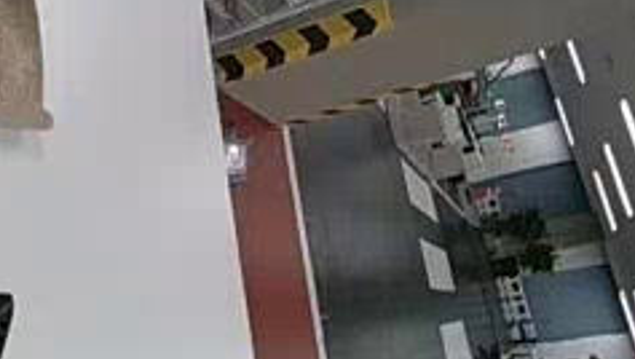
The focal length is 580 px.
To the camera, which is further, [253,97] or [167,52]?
[253,97]

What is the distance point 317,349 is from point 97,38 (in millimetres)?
2716

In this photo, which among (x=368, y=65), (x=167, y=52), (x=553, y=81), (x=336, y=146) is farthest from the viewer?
(x=553, y=81)

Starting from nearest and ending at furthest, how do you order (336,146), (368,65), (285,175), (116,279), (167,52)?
(116,279)
(167,52)
(368,65)
(285,175)
(336,146)

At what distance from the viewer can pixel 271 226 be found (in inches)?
108.58

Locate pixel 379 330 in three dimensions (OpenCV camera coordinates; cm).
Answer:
(40.4, 103.6, 415.7)

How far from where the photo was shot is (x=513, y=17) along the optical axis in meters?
2.378

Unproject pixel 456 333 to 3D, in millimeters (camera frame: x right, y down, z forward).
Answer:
(1702, 1914, 7673)

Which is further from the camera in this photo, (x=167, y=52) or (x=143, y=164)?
(x=167, y=52)

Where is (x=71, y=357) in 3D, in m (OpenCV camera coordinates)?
(-0.133, 0.096, 0.304)

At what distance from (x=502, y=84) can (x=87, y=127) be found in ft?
43.805

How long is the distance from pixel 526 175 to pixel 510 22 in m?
11.376

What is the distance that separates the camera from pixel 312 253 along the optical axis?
3204 millimetres

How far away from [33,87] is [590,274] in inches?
564.26

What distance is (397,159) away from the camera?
6.817 metres

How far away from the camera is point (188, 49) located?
52.2cm

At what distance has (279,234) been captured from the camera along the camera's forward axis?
2.834m

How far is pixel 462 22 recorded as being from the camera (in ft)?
7.711

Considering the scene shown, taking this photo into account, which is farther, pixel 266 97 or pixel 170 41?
pixel 266 97

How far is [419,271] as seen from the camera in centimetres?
622.7

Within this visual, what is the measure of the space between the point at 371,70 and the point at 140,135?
2.280 metres

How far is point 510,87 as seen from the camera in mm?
12883

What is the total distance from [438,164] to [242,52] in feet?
21.412
